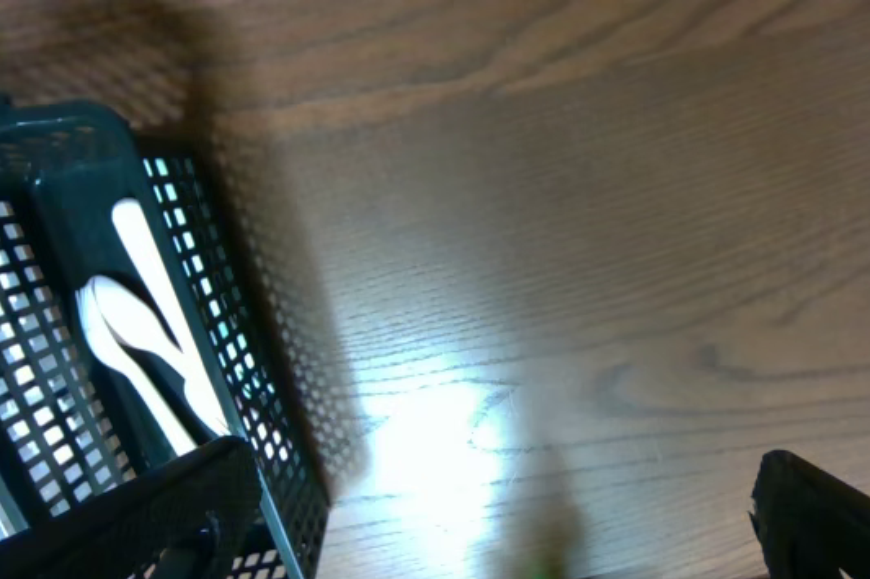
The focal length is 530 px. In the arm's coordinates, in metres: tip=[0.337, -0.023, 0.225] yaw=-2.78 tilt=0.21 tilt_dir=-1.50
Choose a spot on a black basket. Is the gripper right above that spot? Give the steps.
Black basket: pixel (72, 434)
Going straight down, the gripper lands at: (479, 262)
Error right in the picture ≈ -0.234 m
Error up in the picture ≈ -0.093 m
Picture right, in the arm's axes = (cos(yaw), sin(yaw)) = (cos(-2.78), sin(-2.78)) = (-0.935, -0.354)
Picture up, in the arm's axes = (-sin(yaw), cos(yaw)) = (0.354, -0.935)
Move = error right × picture right + error up × picture up = -0.234 × (-0.935, -0.354) + (-0.093) × (0.354, -0.935) = (0.186, 0.170) m
Goal = tip + move = (0.337, -0.023) + (0.186, 0.170) = (0.523, 0.147) m
Distance to move = √(0.186² + 0.170²) = 0.252 m
Lined up (within 0.02 m)? 0.252 ≥ 0.02, so no
